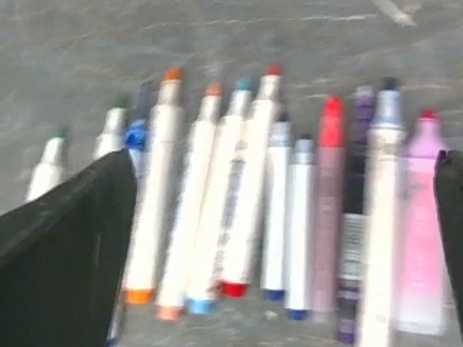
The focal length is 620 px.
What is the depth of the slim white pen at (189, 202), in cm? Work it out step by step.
True span ≈ 11.3 cm
Opposite edges: (167, 318), (212, 83)
Apparent span = √((212 - 167)² + (318 - 83)²) = 239 px
Depth = focal length · true span / apparent span = 620 · 11.3 / 239 = 29.3 cm
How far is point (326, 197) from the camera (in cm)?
29.6
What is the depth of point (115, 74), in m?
0.312
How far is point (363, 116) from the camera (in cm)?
30.1
